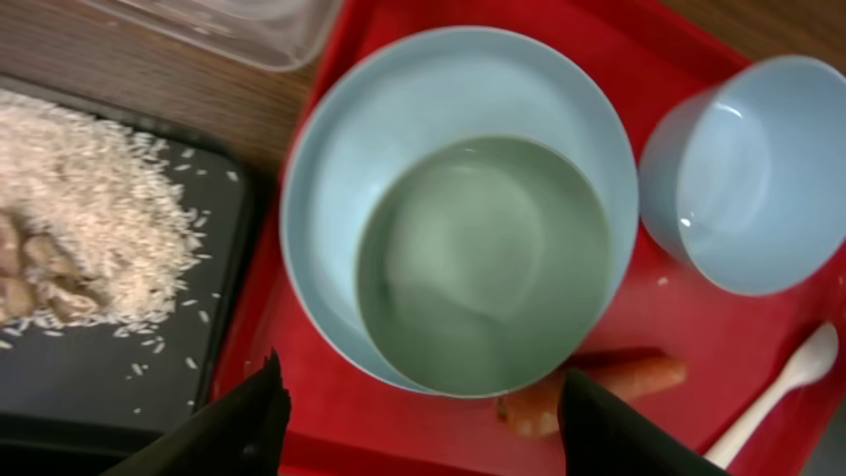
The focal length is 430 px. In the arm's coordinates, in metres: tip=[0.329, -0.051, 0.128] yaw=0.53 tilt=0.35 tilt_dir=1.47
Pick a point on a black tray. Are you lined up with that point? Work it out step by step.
Black tray: pixel (81, 405)
Where the gripper would land: (373, 269)
Error right in the picture ≈ -0.143 m
Error up in the picture ≈ -0.070 m
Picture right, in the arm's axes = (cos(yaw), sin(yaw)) = (cos(0.53), sin(0.53)) = (0.863, 0.506)
Picture up, in the arm's axes = (-sin(yaw), cos(yaw)) = (-0.506, 0.863)
Move = error right × picture right + error up × picture up = -0.143 × (0.863, 0.506) + (-0.070) × (-0.506, 0.863) = (-0.088, -0.133) m
Goal = tip + move = (0.329, -0.051) + (-0.088, -0.133) = (0.241, -0.184) m
Length of the move = √((-0.088)² + (-0.133)²) = 0.159 m
Lined up (within 0.02 m)? 0.159 ≥ 0.02, so no
